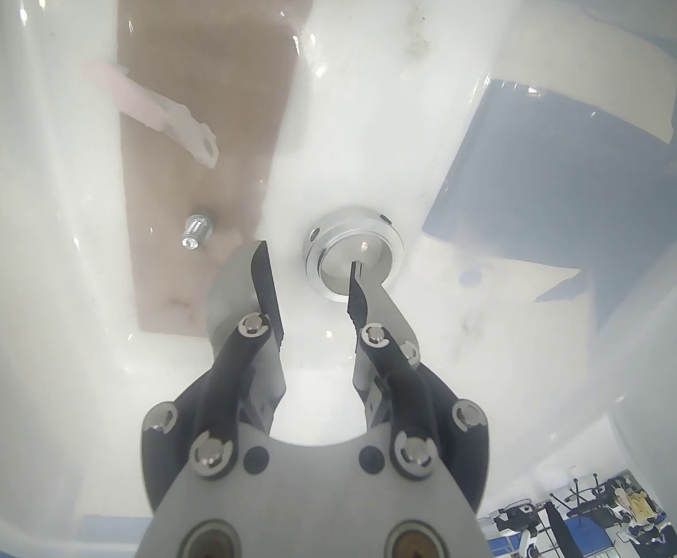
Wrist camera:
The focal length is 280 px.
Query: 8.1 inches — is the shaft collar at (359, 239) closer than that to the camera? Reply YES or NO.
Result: YES
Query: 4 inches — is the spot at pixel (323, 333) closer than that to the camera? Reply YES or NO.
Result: NO
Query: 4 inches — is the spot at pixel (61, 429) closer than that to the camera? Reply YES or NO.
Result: NO
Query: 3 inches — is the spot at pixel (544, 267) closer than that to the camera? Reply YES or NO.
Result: NO
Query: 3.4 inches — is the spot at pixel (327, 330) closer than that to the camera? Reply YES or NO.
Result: NO
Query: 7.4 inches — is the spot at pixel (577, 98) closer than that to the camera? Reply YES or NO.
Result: YES
